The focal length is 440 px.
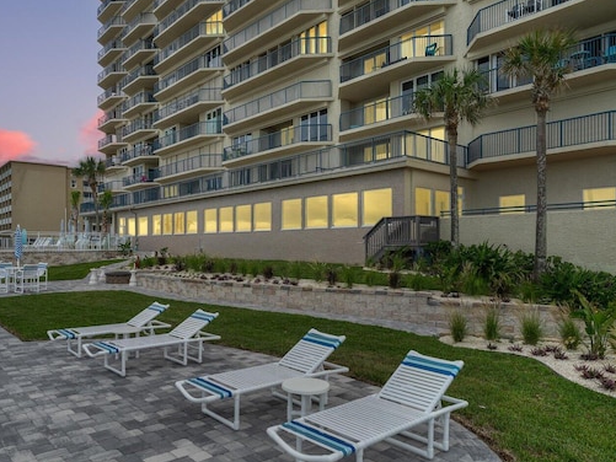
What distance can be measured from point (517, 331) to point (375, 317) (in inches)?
145

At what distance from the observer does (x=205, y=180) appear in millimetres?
33132

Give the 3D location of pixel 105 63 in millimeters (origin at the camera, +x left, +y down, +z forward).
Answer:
(27764, -22886, 59650)

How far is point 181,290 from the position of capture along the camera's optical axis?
1854cm

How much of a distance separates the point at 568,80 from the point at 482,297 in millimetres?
13133

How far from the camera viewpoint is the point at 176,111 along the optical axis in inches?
1663

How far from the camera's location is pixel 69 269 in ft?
97.8

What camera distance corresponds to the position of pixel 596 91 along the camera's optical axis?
19.5 meters

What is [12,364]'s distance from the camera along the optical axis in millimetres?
7327

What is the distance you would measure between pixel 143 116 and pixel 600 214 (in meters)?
48.6

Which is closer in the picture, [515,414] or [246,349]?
[515,414]

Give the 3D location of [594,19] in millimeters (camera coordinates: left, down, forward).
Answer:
(-11898, -8828, 19486)

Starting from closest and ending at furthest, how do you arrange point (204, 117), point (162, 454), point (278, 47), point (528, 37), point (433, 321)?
point (162, 454)
point (433, 321)
point (528, 37)
point (278, 47)
point (204, 117)

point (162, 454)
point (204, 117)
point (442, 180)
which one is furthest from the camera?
point (204, 117)

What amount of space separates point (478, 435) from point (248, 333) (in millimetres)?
6342

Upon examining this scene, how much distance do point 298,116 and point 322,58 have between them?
3.99m

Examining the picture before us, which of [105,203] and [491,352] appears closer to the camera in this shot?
[491,352]

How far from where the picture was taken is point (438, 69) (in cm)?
2408

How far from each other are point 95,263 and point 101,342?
28133 millimetres

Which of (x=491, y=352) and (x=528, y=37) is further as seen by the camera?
(x=528, y=37)

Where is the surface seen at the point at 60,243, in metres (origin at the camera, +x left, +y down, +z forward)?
(20.53, 1.08, 35.63)

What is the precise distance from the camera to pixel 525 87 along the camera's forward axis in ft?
65.9

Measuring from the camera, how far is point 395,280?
13.0 m
